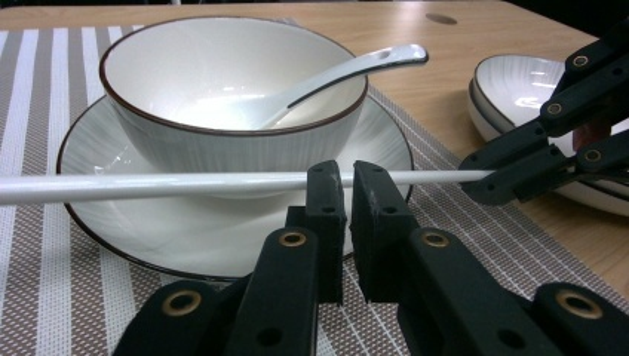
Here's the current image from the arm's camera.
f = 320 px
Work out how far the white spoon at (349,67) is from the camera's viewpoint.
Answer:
15.3 cm
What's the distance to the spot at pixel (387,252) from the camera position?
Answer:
7.4 cm
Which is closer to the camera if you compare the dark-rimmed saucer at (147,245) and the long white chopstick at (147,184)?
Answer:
the long white chopstick
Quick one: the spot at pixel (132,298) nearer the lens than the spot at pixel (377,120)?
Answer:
yes
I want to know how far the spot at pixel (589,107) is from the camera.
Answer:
13.4 cm
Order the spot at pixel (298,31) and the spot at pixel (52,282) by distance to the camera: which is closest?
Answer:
the spot at pixel (52,282)
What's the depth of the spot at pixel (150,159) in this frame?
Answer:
12.8 cm
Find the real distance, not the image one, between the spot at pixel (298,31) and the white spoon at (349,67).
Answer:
5.3 cm
